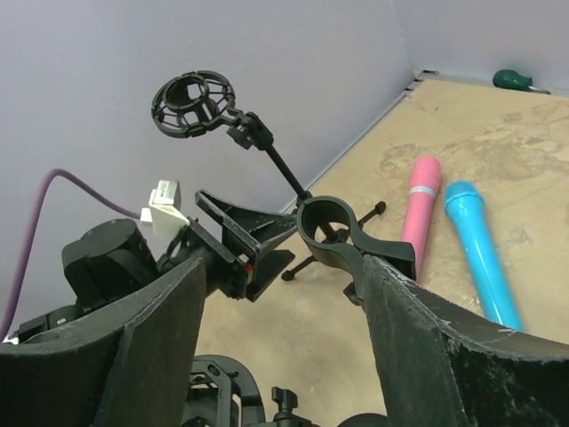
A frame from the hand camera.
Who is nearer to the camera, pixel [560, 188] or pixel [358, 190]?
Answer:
pixel [560, 188]
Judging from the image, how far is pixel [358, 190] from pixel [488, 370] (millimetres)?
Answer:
611
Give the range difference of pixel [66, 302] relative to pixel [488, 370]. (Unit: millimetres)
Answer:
583
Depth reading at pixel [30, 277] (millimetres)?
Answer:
599
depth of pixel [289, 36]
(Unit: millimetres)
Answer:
667
